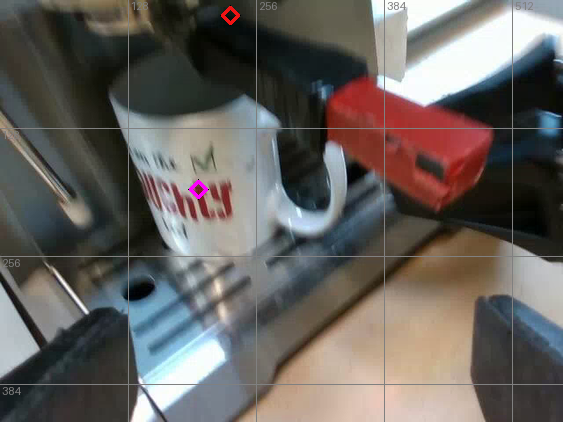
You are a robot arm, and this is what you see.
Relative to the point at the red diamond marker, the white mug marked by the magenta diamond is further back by eighty-two millimetres.
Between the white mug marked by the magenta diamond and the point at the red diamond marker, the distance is one hundred four millimetres.
